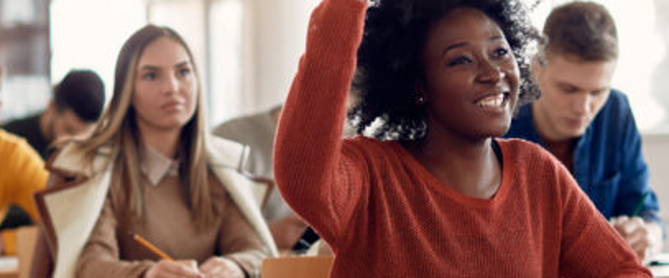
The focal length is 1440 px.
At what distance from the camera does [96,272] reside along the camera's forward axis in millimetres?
3517

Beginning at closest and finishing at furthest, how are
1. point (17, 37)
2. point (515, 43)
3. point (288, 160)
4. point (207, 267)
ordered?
point (288, 160)
point (515, 43)
point (207, 267)
point (17, 37)

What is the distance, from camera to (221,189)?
3784 mm

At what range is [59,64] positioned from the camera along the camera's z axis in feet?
35.7

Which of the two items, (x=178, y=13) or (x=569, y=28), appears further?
(x=178, y=13)

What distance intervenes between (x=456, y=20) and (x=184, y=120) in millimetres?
1414

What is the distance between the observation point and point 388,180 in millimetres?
2405

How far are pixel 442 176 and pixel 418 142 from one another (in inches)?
4.2

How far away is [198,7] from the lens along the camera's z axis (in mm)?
11022

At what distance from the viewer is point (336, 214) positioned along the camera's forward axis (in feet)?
7.57

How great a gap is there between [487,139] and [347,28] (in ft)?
1.26

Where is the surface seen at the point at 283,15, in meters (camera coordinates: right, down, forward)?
(-0.29, -0.71, 8.33)

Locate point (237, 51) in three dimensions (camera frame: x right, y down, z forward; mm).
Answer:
(-710, -641, 10665)

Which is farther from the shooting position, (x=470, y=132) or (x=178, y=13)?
(x=178, y=13)

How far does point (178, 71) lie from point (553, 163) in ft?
4.77

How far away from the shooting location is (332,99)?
222 cm

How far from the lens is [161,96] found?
12.3ft

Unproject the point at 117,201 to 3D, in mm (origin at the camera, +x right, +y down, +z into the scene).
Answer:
(-546, 157, 3688)

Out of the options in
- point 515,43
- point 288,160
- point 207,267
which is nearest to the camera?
point 288,160

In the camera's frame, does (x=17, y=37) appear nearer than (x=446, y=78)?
No

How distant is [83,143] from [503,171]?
60.3 inches

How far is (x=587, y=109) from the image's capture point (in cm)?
386

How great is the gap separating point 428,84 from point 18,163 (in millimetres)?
2627
